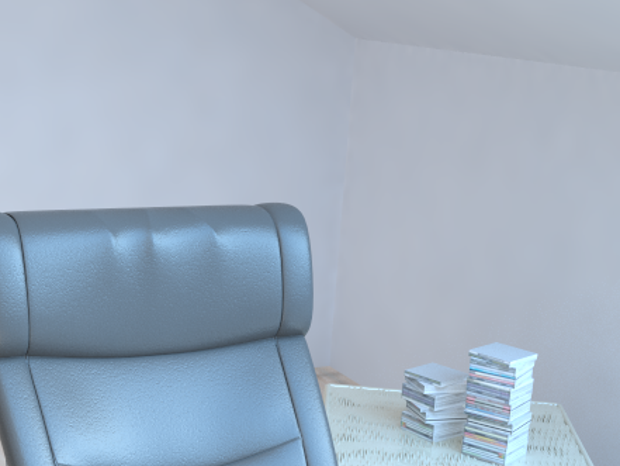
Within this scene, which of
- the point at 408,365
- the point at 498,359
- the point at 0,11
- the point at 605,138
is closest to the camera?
the point at 498,359

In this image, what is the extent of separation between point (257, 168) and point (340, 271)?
627 millimetres

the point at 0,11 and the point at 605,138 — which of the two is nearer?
the point at 605,138

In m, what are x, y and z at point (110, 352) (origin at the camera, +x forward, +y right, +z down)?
(2.54, -0.41, 0.25)

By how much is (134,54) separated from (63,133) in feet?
1.38

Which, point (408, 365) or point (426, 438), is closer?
point (426, 438)

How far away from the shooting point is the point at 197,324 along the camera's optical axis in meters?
2.62

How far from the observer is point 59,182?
4912 mm

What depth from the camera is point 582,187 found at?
13.7 feet

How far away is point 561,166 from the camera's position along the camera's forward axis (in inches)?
168

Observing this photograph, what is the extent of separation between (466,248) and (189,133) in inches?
48.7

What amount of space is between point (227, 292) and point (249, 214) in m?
0.18

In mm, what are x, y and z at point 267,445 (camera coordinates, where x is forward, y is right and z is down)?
(2576, -87, 441)

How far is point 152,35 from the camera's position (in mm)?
4974

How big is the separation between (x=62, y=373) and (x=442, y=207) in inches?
104

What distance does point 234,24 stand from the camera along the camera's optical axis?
5133 millimetres

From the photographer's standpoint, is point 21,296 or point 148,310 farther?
point 148,310

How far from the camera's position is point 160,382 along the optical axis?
2565 millimetres

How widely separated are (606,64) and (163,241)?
1947 millimetres

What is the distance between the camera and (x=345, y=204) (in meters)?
5.53

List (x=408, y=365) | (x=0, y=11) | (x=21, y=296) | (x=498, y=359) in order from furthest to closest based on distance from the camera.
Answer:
(x=408, y=365), (x=0, y=11), (x=498, y=359), (x=21, y=296)

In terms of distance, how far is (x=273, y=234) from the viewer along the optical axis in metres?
2.70

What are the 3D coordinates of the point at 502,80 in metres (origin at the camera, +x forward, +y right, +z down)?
(4.53, 0.67, -0.53)
